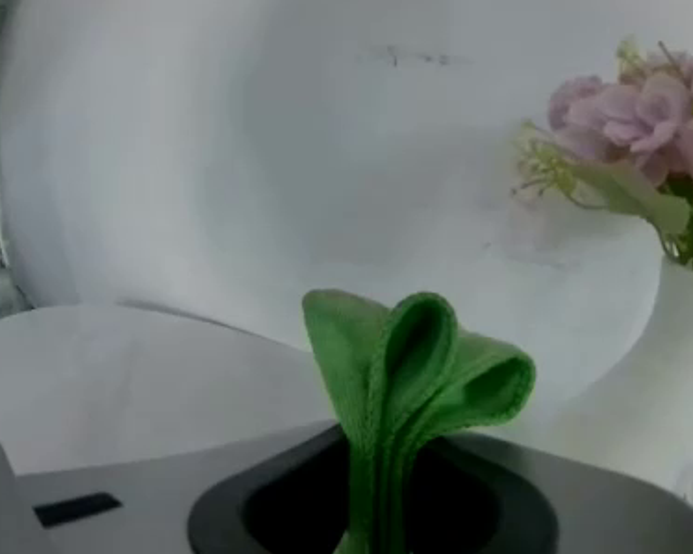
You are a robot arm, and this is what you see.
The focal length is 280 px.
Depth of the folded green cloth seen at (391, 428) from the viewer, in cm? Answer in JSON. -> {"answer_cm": 7.8}
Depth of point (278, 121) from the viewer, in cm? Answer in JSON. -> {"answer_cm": 25.4}
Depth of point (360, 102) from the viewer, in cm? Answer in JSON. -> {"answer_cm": 21.6}
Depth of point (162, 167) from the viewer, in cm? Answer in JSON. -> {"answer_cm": 35.0}
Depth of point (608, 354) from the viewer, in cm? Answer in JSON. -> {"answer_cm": 18.6}
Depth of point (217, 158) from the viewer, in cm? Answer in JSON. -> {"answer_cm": 30.1}
